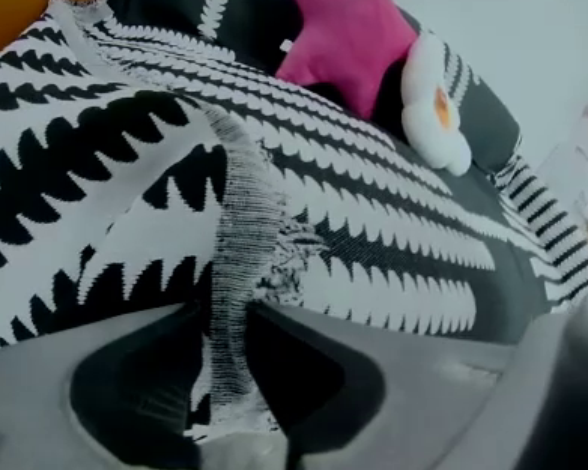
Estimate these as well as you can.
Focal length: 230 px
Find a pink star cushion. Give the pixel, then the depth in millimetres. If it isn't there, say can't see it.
345,35, 309 millimeters

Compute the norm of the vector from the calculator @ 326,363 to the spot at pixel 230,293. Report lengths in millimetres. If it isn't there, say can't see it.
can't see it

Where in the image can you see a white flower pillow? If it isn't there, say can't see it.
435,108

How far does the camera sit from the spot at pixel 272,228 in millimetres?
122

